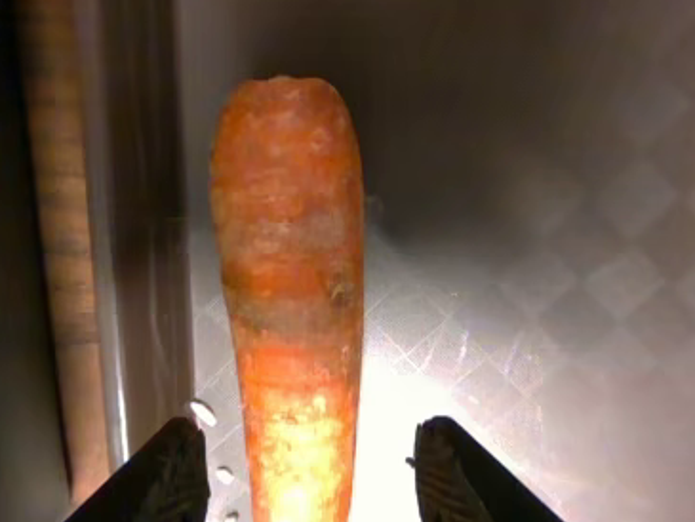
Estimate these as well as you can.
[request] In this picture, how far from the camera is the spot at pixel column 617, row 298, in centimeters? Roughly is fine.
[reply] 13 cm
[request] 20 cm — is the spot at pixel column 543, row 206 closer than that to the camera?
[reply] yes
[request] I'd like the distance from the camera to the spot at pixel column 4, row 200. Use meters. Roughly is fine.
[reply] 0.11 m
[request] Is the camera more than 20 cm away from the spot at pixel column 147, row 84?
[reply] no
